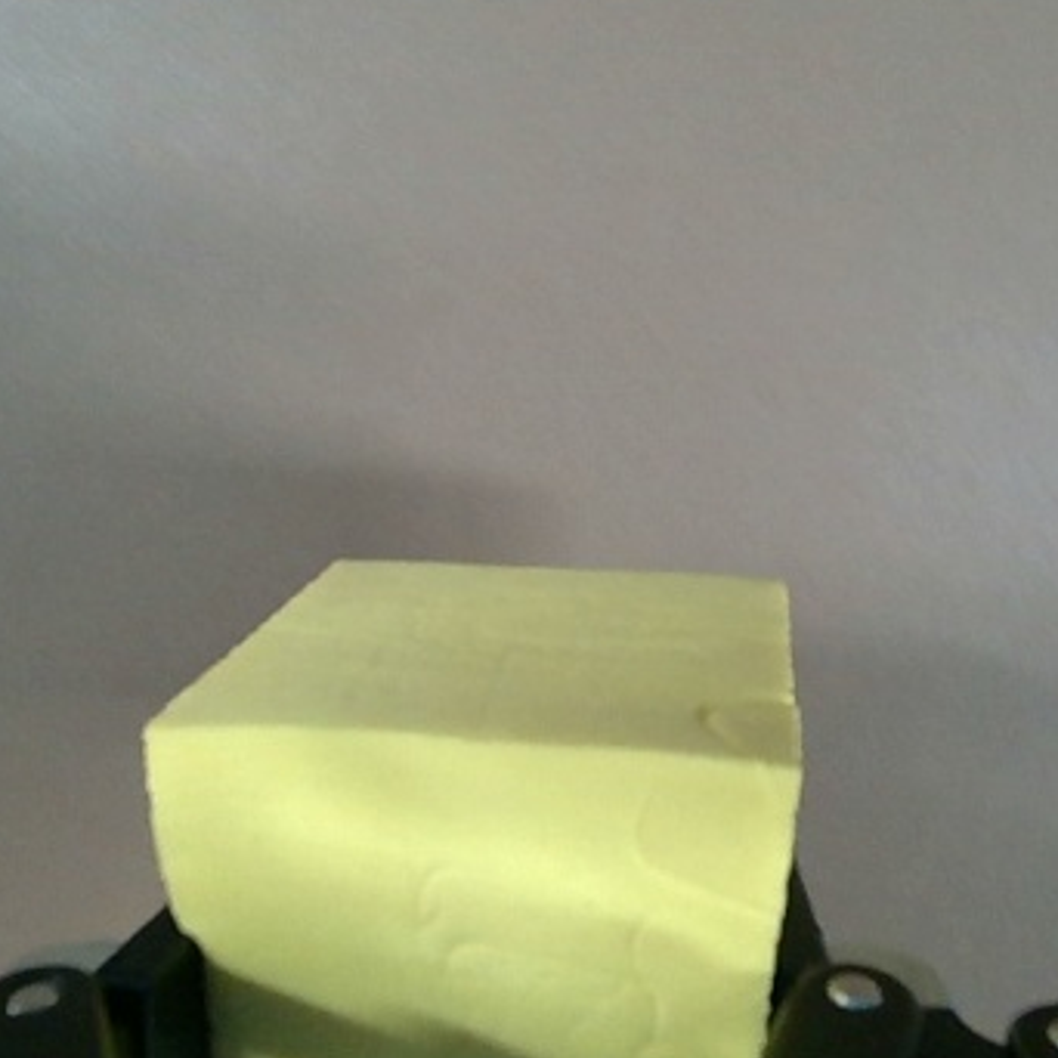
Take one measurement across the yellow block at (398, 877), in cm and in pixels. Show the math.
Real size ≈ 6.0 cm
Opposite edges: (165, 877), (784, 877)
Size in the image = 784 - 165 = 619 px
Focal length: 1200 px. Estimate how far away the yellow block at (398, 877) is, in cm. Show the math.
Depth = focal length · real size / size in the image = 1200 · 6.0 / 619 = 11.6 cm
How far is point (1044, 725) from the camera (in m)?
0.259
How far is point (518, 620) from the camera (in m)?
0.142
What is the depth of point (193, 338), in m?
0.255
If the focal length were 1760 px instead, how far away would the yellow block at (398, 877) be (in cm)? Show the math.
Depth = focal length · real size / size in the image = 1760 · 6.0 / 619 = 17.1 cm
